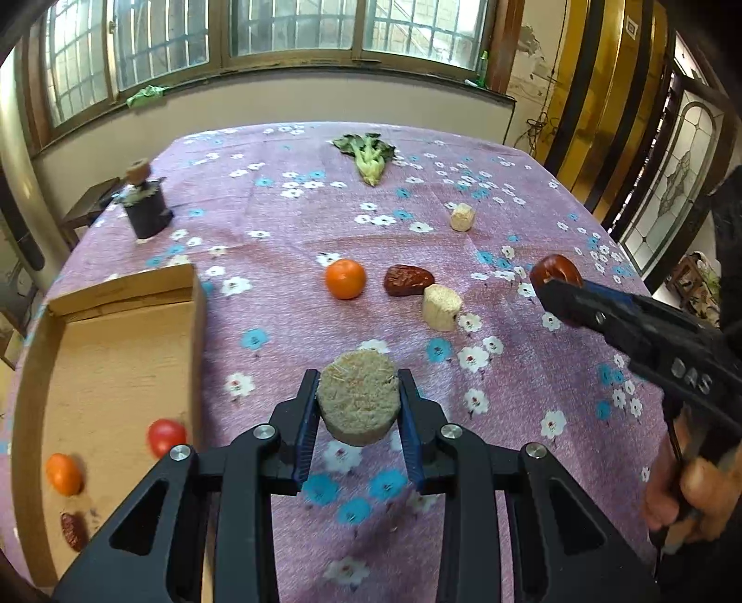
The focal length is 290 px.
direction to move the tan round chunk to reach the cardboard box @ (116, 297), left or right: left
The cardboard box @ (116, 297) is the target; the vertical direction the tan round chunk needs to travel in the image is up.
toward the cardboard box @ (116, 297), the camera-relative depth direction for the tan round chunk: farther
